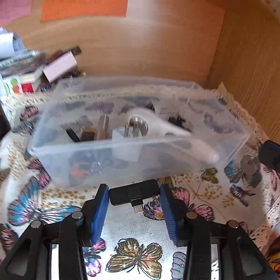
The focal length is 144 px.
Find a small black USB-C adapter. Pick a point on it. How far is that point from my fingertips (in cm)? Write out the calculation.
Where the fingertips would meet: at (134, 189), depth ≈ 13.1 cm
Small black USB-C adapter: at (132, 193), depth ≈ 11.4 cm
Forward = object depth - fingertip depth = 11.4 - 13.1 = -1.7 cm
Right of the fingertips ≈ -0.1 cm
Down from the fingertips ≈ 0.0 cm
Total distance = √(forward² + right² + down²) = √((-1.7)² + (-0.1)² + 0.0²) = 1.7 cm
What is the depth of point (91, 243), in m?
0.06
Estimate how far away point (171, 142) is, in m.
0.12
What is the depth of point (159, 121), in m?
0.20
